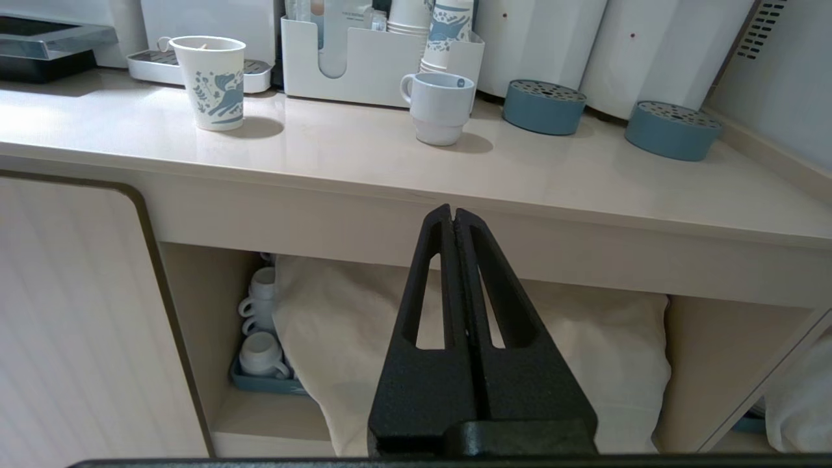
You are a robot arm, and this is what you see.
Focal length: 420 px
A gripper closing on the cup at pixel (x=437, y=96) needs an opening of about 0.074 metres.
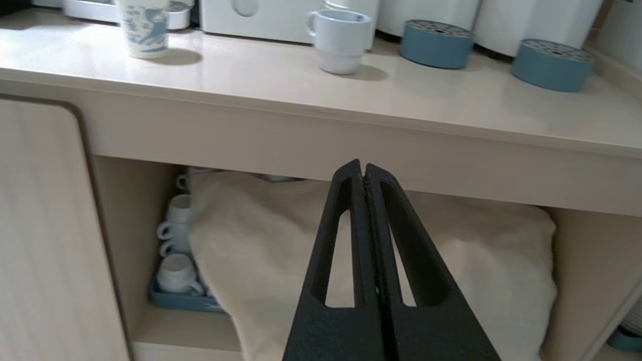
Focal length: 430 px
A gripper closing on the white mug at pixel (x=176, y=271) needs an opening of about 0.075 metres.
